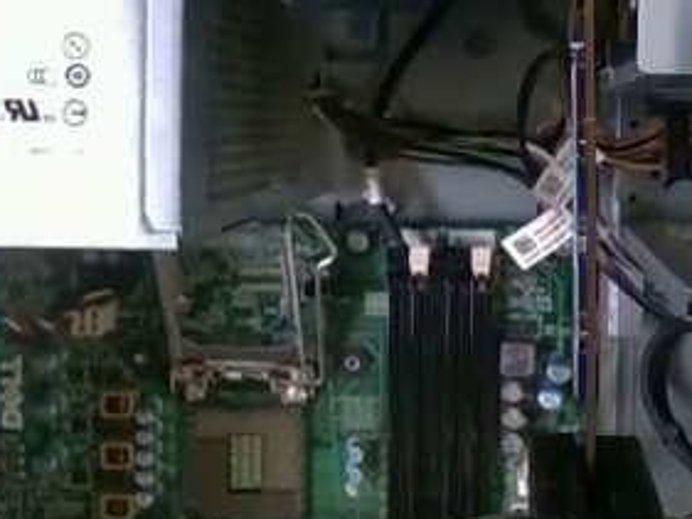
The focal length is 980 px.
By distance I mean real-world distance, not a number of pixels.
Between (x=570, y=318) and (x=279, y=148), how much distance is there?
0.12m

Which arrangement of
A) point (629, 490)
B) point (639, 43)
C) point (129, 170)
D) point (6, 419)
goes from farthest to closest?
point (6, 419), point (129, 170), point (639, 43), point (629, 490)

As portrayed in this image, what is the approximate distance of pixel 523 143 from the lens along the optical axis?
1.061ft

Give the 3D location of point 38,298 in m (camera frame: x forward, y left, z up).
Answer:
(0.367, 0.106, -0.013)

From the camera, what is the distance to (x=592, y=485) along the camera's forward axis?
138mm

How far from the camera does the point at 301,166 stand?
0.31 metres

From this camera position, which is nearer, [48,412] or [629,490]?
[629,490]

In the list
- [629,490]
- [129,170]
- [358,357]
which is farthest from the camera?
[358,357]

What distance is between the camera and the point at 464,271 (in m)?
0.33

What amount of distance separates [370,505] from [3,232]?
0.621ft

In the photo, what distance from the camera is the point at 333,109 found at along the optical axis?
1.089ft

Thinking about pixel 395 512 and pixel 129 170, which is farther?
pixel 395 512

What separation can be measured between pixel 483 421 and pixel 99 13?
0.650 feet

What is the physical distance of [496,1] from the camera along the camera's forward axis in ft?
1.10

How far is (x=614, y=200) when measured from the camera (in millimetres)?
325

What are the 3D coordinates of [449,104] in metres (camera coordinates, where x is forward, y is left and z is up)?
(0.340, -0.037, 0.055)

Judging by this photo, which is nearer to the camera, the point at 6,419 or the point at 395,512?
the point at 395,512

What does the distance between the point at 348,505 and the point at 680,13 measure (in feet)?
0.76

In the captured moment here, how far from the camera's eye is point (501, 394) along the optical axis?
0.34 meters

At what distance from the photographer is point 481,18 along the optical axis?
0.34 meters

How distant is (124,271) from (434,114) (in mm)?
121

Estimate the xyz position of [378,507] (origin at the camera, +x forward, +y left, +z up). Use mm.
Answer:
(358, -13, -88)

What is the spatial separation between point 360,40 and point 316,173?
0.169 feet
